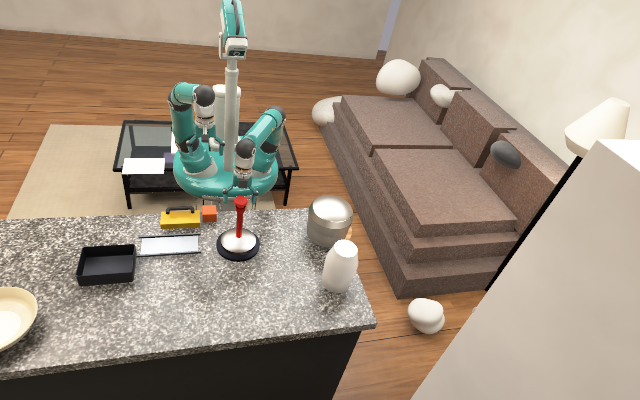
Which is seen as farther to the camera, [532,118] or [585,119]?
[532,118]

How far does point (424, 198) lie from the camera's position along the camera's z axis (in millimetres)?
2873

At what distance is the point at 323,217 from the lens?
166.5 cm

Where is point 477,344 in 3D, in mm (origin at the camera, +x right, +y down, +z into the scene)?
(419, 384, 1058)

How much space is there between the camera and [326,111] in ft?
13.490

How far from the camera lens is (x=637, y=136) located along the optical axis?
2.628 metres

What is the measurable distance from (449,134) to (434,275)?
1488mm

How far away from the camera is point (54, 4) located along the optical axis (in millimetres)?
4878

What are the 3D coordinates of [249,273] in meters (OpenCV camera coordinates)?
(-0.280, 0.292, 1.581)

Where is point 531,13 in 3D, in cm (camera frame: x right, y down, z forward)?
(181.6, -160.1, 341.6)

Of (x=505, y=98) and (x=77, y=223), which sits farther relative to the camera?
(x=505, y=98)

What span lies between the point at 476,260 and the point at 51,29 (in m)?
5.658

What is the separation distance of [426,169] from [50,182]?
2908 mm

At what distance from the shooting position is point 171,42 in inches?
216.15

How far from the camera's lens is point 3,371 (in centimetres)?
115.9

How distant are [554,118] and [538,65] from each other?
19.57 inches

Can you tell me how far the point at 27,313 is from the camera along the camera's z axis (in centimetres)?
128.6

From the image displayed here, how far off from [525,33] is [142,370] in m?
3.802

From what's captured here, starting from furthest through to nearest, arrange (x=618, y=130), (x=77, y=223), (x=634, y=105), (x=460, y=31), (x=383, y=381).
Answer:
(x=460, y=31)
(x=634, y=105)
(x=383, y=381)
(x=618, y=130)
(x=77, y=223)

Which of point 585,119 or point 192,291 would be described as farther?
point 585,119

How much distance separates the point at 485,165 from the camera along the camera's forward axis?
3181 mm

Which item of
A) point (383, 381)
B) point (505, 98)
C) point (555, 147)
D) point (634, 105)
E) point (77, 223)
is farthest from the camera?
point (505, 98)

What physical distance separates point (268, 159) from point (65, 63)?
12.777 ft
